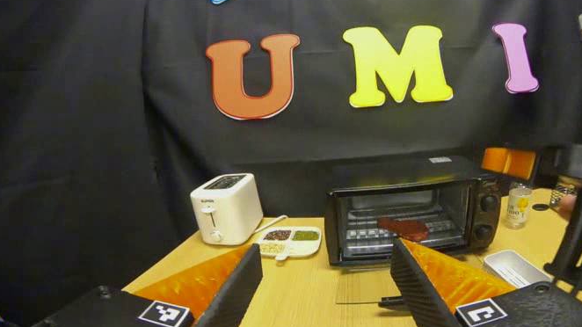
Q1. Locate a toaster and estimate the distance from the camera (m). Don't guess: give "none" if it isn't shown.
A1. (x=225, y=207), 0.637 m

